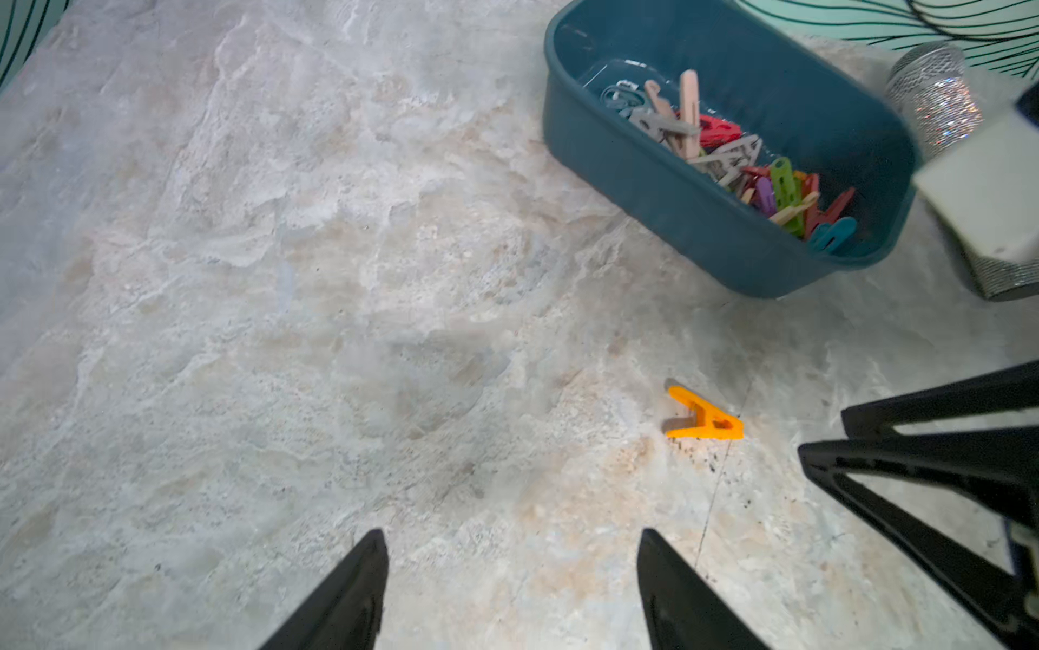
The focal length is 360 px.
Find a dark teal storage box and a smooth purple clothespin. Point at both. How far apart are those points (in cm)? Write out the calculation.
Dark teal storage box: pixel (770, 86), depth ~ 28.6 cm
Smooth purple clothespin: pixel (766, 199), depth ~ 26.2 cm
Difference across the image ~ 9.3 cm
Depth difference = 28.6 - 26.2 = 2.4 cm
Distance = sqrt(difference across the image**2 + depth difference**2) = sqrt(9.3**2 + 2.4**2) = 9.6 cm
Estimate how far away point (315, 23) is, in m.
0.30
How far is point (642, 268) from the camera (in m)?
0.26
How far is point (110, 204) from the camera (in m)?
0.22
